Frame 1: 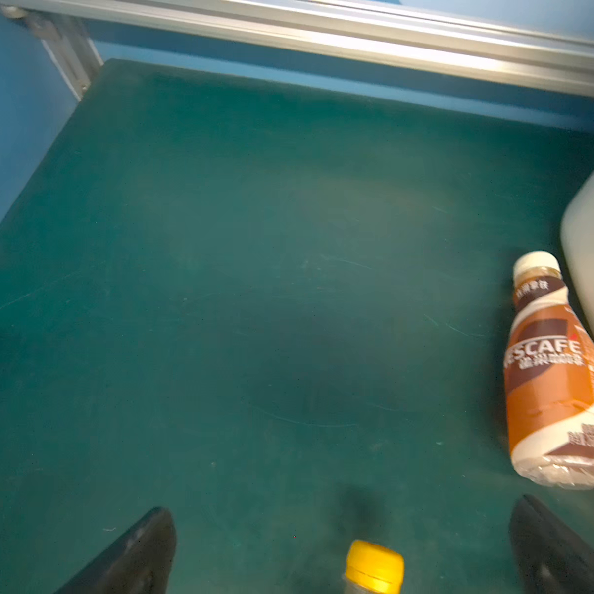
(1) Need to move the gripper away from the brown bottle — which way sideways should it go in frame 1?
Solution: left
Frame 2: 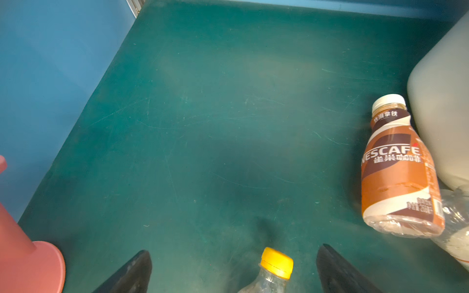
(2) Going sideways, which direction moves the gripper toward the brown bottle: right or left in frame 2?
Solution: right
